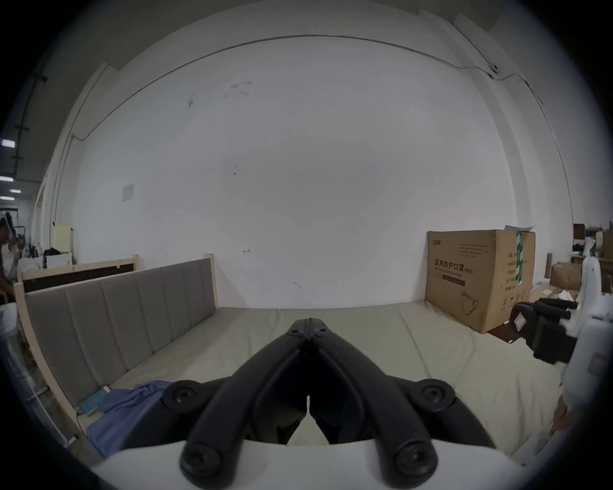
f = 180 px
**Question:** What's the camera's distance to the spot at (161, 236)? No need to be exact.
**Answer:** approximately 116 centimeters

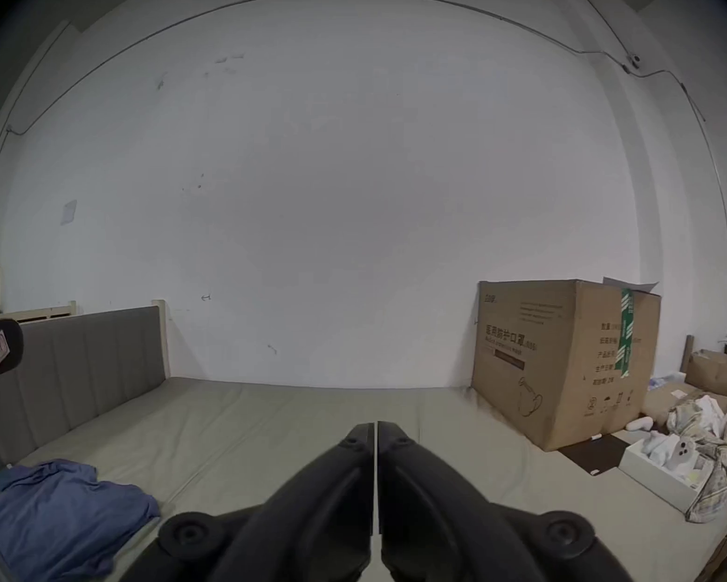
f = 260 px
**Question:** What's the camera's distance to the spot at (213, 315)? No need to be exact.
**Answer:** approximately 109 centimeters

